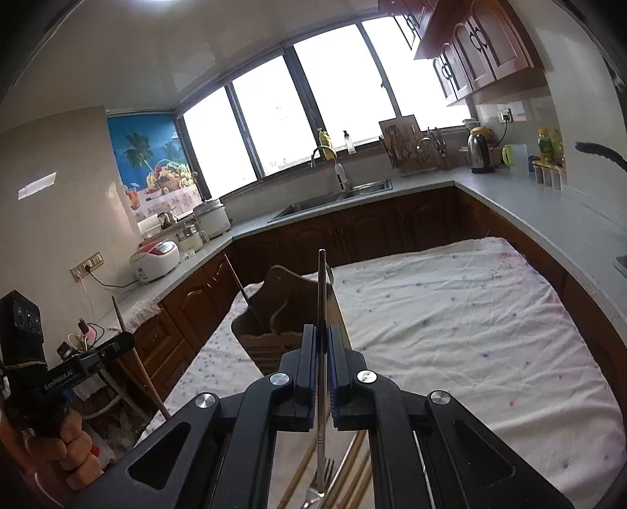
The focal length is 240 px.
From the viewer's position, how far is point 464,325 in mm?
346

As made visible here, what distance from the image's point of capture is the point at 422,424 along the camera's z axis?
5.7cm

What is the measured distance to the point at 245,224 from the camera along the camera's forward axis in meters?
1.826

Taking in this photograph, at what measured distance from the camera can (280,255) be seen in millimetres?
1556

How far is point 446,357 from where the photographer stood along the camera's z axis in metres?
0.309

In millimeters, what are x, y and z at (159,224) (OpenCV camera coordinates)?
(-1256, -345, 1591)

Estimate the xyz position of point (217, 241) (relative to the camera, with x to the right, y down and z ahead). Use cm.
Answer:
(-72.1, -19.2, 161.9)

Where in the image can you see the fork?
(314,491)

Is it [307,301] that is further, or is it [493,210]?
[493,210]

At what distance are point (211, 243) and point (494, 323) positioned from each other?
1.709 metres

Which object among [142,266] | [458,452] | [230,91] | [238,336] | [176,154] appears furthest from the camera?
[176,154]

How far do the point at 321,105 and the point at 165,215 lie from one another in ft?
5.125

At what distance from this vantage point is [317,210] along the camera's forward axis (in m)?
1.358

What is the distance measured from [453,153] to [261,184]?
158.8 centimetres

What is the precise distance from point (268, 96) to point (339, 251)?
156.6 centimetres

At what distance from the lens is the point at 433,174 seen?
1.312m

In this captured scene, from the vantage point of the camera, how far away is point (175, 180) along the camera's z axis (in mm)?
1909

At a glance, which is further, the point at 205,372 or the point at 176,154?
the point at 176,154

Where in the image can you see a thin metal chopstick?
(321,352)
